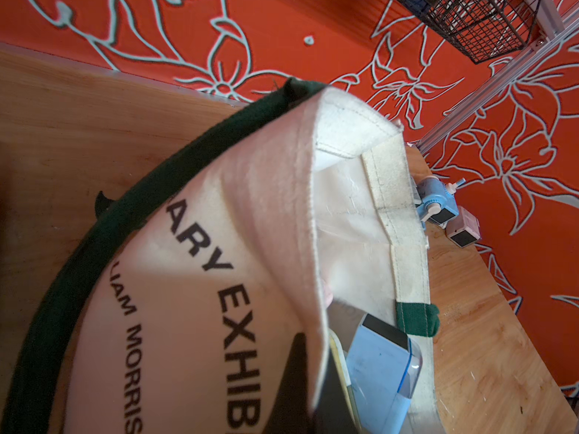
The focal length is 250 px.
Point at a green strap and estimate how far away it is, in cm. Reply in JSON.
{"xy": [417, 315], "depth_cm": 24.2}
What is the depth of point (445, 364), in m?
0.404
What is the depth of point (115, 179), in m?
0.282
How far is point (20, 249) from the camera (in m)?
0.213
